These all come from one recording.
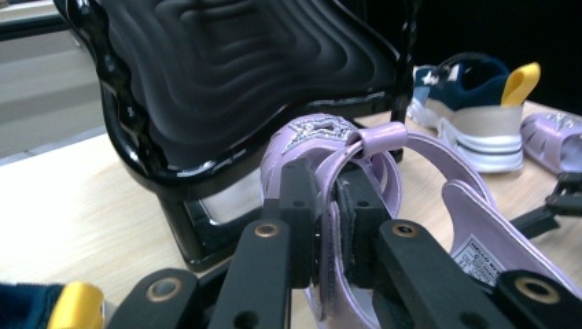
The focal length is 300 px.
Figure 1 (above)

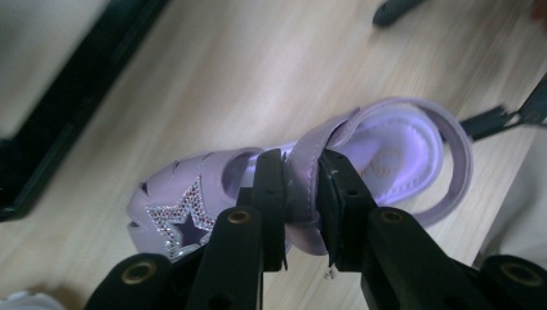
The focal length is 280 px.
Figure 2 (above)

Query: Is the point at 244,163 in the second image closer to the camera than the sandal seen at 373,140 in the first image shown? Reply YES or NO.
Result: NO
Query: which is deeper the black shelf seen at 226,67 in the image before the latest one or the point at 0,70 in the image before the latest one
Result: The point at 0,70 in the image before the latest one
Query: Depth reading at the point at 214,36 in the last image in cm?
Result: 19.3 cm
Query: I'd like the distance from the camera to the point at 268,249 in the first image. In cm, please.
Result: 6.5 cm
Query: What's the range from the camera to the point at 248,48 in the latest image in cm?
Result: 19.2 cm
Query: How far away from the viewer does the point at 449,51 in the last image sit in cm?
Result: 19.6 cm
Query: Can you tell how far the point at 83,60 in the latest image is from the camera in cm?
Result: 17.7 cm
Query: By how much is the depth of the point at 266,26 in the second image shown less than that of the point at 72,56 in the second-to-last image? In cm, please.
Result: 97.1 cm
